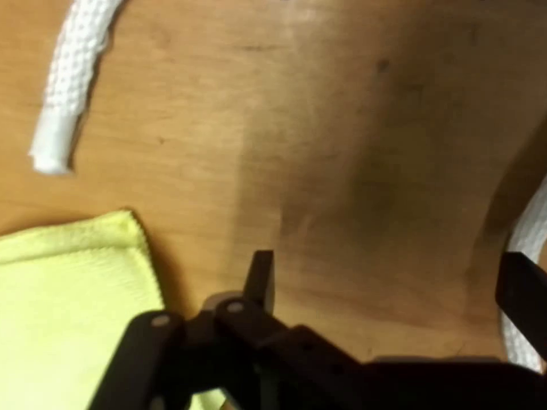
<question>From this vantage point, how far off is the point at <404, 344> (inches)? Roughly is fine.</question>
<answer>8 inches</answer>
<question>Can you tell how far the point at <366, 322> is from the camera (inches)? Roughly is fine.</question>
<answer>8 inches</answer>
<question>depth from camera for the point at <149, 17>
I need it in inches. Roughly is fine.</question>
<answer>7 inches</answer>
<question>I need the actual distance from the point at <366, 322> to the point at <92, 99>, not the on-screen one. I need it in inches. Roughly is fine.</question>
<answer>6 inches</answer>
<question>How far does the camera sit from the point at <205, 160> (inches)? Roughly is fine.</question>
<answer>8 inches</answer>
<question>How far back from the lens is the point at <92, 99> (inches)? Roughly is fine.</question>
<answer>7 inches</answer>
